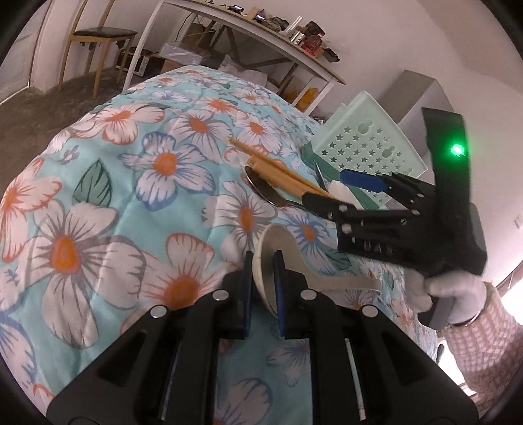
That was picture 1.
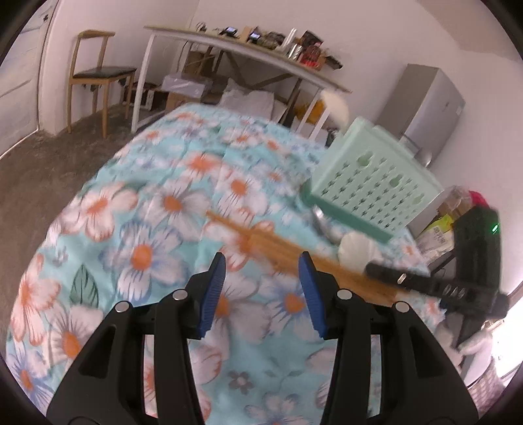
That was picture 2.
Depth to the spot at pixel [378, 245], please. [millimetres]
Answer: 281 mm
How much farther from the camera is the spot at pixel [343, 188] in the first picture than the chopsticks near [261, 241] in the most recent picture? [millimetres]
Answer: 77 mm
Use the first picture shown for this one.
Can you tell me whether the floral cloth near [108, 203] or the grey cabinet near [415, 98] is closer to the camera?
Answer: the floral cloth
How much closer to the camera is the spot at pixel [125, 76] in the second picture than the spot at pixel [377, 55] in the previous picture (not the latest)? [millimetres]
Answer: 653 mm
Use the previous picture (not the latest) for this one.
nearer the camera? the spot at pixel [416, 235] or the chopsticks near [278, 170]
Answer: the spot at pixel [416, 235]
